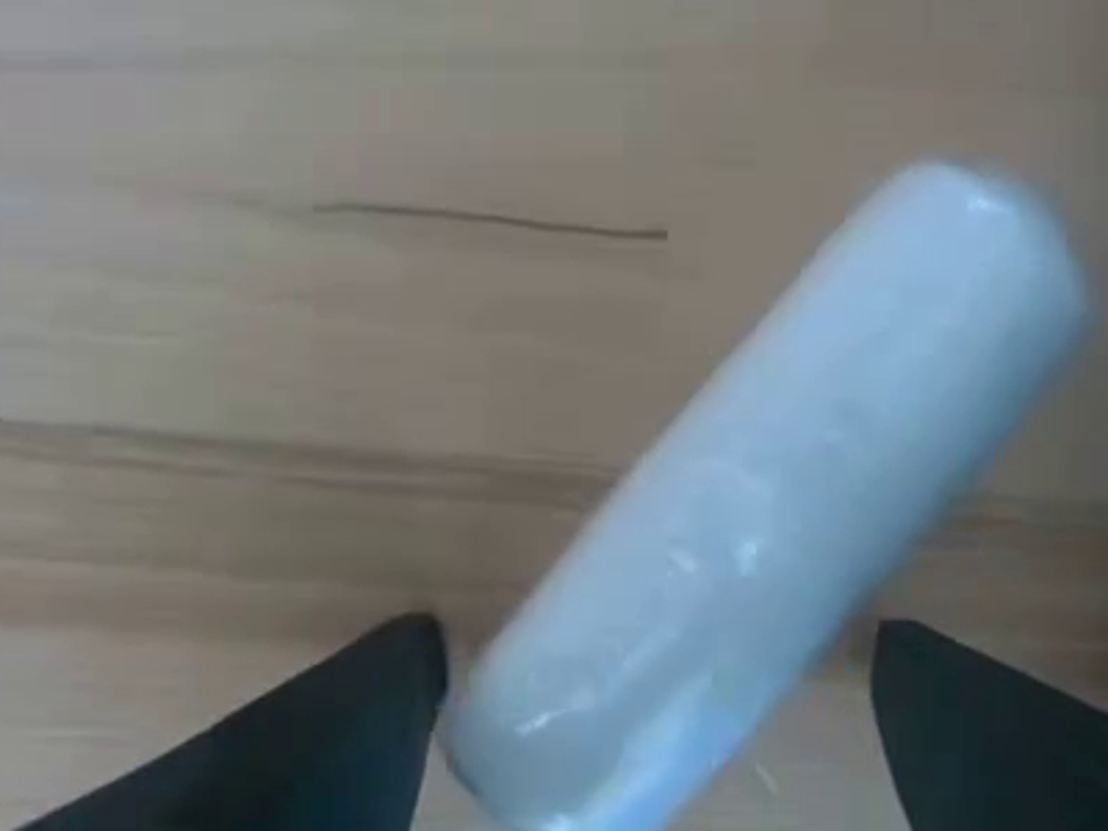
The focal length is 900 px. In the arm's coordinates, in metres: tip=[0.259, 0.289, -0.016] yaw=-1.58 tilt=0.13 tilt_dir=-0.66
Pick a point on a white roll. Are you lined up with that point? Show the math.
White roll: at (774, 513)
Spot straight below the gripper: (664, 646)
Error right in the image ≈ 0.008 m
Error up in the image ≈ 0.021 m
Image right, in the arm's axes = (cos(yaw), sin(yaw)) = (cos(-1.58), sin(-1.58)) = (-0.009, -1.000)
Image up, in the arm's axes = (-sin(yaw), cos(yaw)) = (1.000, -0.009)
Move = error right × image right + error up × image up = 0.008 × (-0.009, -1.000) + 0.021 × (1.000, -0.009) = (0.021, -0.008) m
New position = tip + move = (0.259, 0.289) + (0.021, -0.008) = (0.280, 0.281) m
Distance to move = √(0.021² + (-0.008)²) = 0.022 m
Lined up (within 0.02 m)? 0.022 ≥ 0.02, so no
